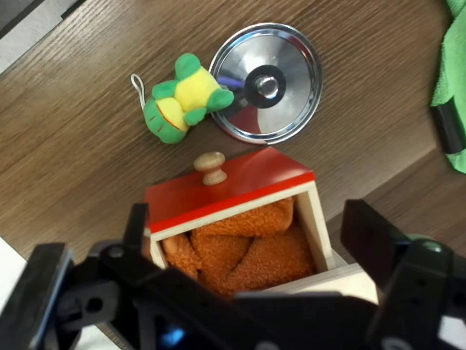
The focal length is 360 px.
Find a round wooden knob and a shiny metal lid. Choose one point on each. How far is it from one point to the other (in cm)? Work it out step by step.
Round wooden knob: pixel (208, 163), depth: about 26.8 cm
Shiny metal lid: pixel (266, 64), depth: about 28.6 cm
Gap in the image plane: about 9.3 cm
Depth gap = 28.6 - 26.8 = 1.8 cm
Straight-line distance = sqrt(gap in the image plane^2 + depth gap^2) = sqrt(9.3^2 + 1.8^2) = 9.5 cm
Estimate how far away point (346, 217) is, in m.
0.162
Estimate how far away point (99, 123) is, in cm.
29.6
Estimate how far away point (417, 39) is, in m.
0.290
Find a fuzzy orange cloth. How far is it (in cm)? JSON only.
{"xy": [266, 220], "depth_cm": 25.2}
